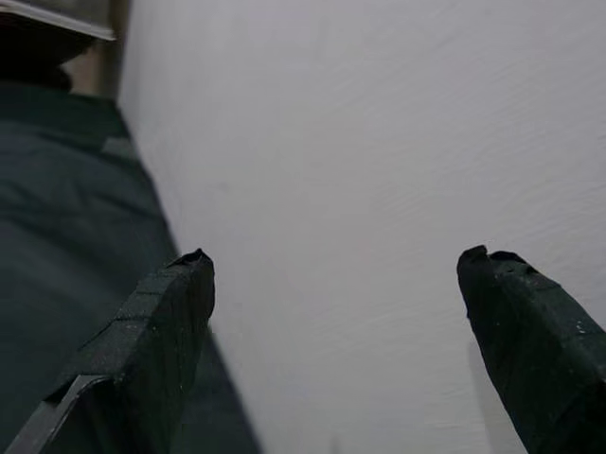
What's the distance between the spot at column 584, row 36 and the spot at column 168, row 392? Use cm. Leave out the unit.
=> 15.2
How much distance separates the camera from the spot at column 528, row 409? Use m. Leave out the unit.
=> 0.074
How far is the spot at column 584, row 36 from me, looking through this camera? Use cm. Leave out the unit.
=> 11.7
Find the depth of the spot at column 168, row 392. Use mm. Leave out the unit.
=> 73
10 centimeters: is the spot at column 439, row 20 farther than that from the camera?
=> yes
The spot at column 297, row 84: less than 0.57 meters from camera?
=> yes
